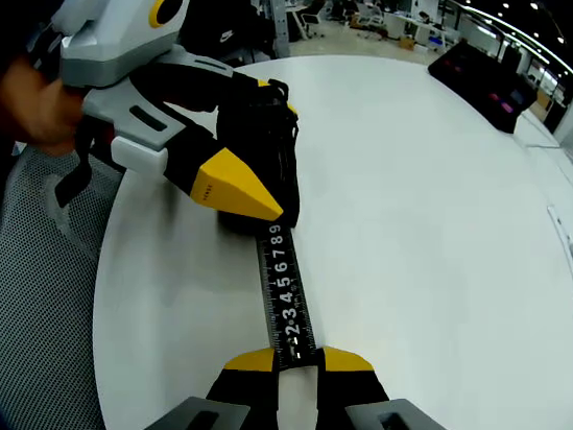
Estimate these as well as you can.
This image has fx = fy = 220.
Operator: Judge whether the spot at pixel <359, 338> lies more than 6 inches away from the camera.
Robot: nope
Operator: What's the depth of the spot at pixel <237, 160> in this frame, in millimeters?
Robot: It's 118 millimeters away.
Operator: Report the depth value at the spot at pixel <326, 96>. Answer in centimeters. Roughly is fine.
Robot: Maybe 26 centimeters.
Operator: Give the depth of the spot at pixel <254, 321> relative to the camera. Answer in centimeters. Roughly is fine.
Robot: Approximately 13 centimeters.
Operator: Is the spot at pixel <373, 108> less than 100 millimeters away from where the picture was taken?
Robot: nope
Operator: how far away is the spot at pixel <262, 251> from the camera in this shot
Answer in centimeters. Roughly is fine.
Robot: Around 14 centimeters.
